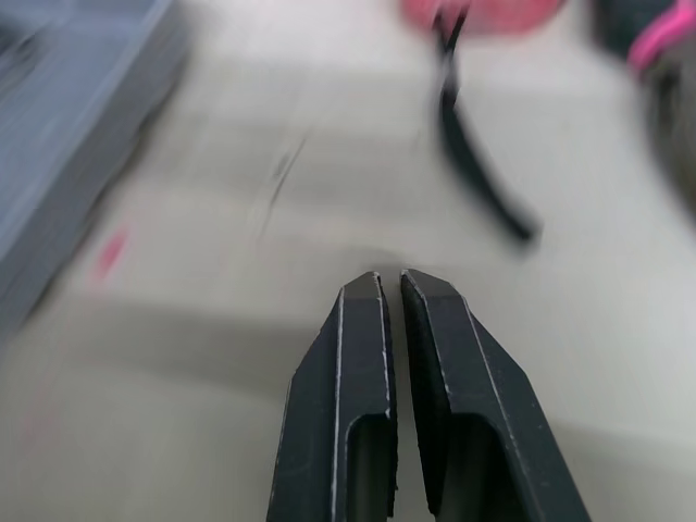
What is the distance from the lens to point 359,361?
6.4 cm

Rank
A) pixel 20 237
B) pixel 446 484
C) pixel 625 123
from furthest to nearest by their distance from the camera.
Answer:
pixel 625 123 > pixel 20 237 > pixel 446 484

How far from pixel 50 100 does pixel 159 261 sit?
0.062 m

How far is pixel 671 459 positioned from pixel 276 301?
90mm

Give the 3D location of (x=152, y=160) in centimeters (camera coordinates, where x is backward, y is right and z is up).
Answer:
(-12.6, -5.9, 2.8)

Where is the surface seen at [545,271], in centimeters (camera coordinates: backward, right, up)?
(-10.4, 4.7, -0.4)

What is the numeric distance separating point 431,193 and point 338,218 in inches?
1.02

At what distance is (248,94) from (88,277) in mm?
73

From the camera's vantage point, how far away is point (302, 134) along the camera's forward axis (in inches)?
5.08

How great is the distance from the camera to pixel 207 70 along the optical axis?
141 millimetres

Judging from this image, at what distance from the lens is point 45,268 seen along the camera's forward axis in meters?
0.106

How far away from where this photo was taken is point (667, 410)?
88mm

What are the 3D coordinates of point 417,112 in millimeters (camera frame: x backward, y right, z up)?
(-129, 20, 43)

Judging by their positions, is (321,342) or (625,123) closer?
(321,342)

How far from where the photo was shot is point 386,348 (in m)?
0.066

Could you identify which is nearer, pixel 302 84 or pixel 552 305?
pixel 552 305

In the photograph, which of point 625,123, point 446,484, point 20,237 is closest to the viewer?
point 446,484

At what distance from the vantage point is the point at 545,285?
0.335 feet

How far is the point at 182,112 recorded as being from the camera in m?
0.134

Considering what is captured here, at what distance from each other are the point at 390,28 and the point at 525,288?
0.097 metres

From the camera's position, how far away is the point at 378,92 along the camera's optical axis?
0.441 ft

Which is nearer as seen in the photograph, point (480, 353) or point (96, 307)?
point (480, 353)

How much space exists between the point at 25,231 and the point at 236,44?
0.294 ft
